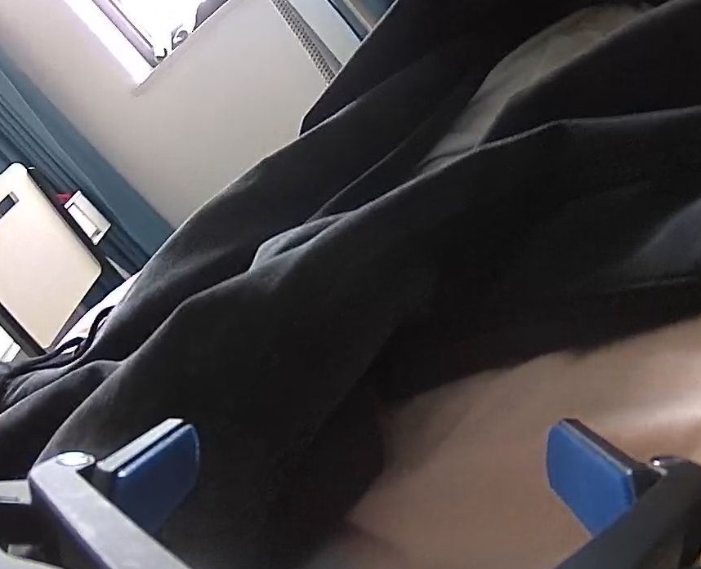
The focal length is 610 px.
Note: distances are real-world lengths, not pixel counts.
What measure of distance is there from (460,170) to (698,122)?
89mm

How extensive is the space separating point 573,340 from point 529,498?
6.1 centimetres

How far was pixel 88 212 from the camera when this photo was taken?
5.634ft

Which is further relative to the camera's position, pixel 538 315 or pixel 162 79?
pixel 162 79

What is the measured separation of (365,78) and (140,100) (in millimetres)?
1544

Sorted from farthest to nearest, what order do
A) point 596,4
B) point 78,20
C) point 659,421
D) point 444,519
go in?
point 78,20, point 596,4, point 444,519, point 659,421

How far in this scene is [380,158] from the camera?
39.4 cm

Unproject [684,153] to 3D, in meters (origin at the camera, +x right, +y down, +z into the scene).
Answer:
(0.117, -0.046, 0.188)

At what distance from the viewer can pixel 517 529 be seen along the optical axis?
0.170m

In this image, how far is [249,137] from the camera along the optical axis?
69.01 inches

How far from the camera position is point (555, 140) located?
20.2cm

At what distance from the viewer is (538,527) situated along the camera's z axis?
0.540ft

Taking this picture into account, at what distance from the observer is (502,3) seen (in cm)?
37.9

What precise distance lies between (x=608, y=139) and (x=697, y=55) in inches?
3.00

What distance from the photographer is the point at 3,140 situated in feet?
5.723

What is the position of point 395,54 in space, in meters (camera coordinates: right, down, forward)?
(0.030, -0.159, 0.400)

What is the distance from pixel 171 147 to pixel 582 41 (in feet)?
5.418

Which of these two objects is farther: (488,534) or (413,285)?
(413,285)

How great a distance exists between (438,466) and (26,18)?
6.435 feet

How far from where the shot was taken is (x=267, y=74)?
1623 millimetres

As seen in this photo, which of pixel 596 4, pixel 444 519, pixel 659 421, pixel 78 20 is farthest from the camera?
pixel 78 20

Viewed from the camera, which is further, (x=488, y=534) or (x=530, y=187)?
(x=530, y=187)

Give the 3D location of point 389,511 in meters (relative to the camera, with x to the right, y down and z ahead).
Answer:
(0.014, 0.082, 0.208)
